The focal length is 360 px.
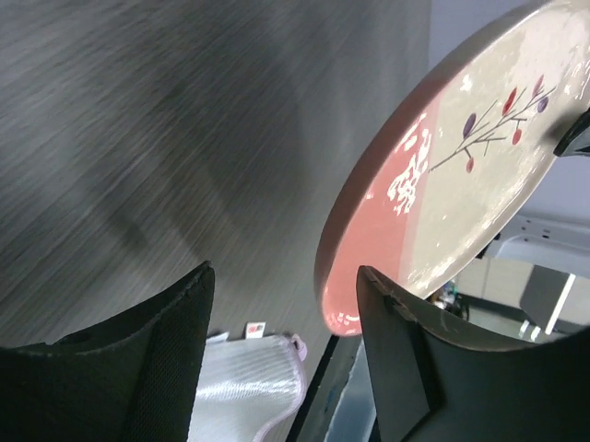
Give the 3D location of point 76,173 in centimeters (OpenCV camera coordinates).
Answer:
(-7.5, -1.7, 12.2)

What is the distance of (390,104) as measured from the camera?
17.99 inches

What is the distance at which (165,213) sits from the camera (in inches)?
6.36

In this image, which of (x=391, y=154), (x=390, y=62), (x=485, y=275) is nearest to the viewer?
(x=391, y=154)

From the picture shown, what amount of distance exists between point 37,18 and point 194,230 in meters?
0.103

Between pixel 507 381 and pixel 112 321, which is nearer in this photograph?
pixel 507 381

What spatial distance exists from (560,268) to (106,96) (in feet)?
1.936

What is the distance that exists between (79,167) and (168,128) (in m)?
0.042

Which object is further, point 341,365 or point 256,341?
point 341,365

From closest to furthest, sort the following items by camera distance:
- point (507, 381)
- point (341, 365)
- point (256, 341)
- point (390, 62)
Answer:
point (507, 381), point (256, 341), point (390, 62), point (341, 365)

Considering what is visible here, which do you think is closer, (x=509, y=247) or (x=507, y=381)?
(x=507, y=381)

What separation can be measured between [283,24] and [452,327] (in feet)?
0.653

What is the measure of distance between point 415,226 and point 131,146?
0.133m

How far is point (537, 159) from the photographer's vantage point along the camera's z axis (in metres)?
0.243

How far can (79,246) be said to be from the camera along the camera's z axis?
5.05 inches

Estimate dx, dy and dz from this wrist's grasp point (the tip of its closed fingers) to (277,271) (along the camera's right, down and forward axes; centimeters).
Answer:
(-1.0, 1.8, 12.4)

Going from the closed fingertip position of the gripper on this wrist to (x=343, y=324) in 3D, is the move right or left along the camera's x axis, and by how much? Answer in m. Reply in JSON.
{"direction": "right", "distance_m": 0.028}

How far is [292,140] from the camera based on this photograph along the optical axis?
0.253 meters

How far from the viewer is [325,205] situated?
333mm

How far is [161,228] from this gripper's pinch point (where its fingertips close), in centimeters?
6.0

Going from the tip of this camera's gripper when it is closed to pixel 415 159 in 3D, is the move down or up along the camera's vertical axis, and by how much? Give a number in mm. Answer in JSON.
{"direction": "up", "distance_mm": 42}

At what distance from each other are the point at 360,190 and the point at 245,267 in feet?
0.407

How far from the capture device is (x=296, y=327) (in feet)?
1.074

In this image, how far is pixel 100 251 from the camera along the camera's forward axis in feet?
0.447

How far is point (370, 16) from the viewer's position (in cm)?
33.6

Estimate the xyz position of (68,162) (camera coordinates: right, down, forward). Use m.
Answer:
(-0.075, -0.020, 0.119)

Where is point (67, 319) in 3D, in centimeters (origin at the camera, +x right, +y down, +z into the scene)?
(-8.3, 3.5, 13.0)
